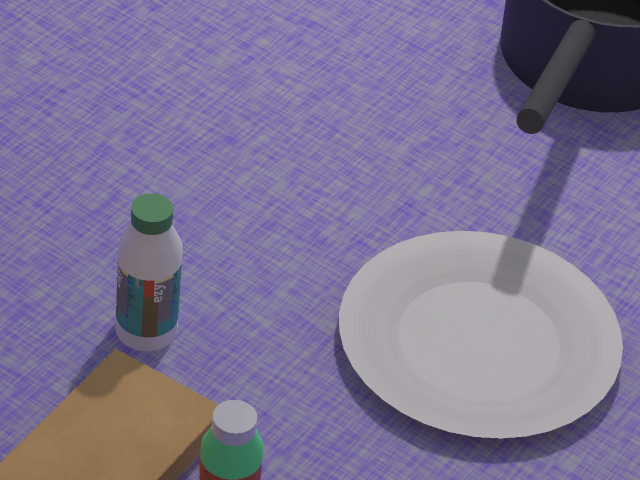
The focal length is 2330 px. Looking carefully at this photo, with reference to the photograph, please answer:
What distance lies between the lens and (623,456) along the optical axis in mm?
1704

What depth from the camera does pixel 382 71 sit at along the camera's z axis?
6.550ft

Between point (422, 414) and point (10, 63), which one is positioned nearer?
point (422, 414)

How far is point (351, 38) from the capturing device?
2025 mm

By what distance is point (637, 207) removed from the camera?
1.899 meters

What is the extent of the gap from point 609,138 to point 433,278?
243 mm

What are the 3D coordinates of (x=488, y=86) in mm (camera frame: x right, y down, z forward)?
(144, -131, 1994)

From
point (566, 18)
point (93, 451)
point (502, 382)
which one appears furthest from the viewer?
point (566, 18)

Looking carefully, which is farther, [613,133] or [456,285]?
[613,133]

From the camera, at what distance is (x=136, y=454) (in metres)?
1.634

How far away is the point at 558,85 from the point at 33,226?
425mm

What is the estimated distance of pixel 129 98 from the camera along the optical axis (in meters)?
1.944

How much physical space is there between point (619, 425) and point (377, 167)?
320 mm

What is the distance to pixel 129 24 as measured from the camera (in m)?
2.013

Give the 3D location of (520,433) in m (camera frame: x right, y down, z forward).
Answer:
(0.145, 0.140, 1.692)

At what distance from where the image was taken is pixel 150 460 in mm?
1631

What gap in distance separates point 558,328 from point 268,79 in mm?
359

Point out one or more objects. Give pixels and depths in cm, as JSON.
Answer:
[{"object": "plate", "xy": [480, 334], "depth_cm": 177.5}]
